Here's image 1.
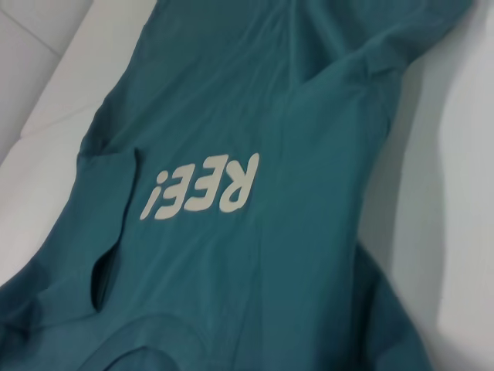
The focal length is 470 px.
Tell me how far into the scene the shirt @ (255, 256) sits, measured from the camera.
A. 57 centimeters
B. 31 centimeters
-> B. 31 centimeters
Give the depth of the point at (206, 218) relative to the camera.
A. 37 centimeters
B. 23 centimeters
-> A. 37 centimeters
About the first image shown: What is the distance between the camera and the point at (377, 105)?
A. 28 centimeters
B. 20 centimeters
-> A. 28 centimeters
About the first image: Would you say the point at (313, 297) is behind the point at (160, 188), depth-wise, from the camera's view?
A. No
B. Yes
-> A. No
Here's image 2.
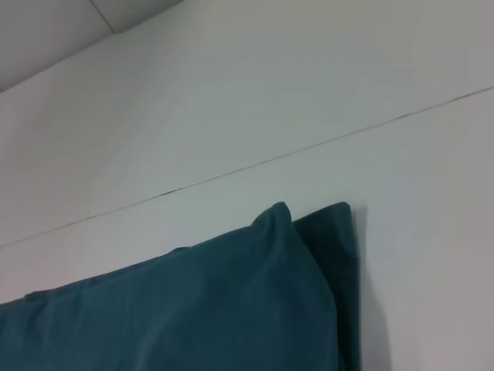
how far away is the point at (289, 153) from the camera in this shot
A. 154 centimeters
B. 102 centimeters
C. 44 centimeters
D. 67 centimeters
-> C. 44 centimeters
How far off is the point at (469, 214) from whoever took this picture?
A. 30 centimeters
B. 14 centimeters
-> A. 30 centimeters
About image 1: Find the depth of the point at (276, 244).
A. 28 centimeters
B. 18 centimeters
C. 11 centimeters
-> A. 28 centimeters
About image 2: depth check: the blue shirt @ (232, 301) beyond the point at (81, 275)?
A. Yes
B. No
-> B. No
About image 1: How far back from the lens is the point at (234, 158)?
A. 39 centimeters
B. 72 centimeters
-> A. 39 centimeters
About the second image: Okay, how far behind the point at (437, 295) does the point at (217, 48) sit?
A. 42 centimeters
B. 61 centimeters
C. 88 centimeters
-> A. 42 centimeters
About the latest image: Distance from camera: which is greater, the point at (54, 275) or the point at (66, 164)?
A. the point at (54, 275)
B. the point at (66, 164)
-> B. the point at (66, 164)
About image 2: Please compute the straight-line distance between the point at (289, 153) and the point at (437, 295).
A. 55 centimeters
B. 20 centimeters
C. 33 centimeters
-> B. 20 centimeters
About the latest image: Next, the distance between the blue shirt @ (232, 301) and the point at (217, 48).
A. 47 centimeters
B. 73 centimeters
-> A. 47 centimeters
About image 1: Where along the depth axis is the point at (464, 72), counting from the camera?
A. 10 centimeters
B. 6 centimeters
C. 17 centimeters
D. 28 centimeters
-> D. 28 centimeters
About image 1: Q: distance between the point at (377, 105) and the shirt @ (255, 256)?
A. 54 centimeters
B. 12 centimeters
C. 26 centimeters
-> B. 12 centimeters
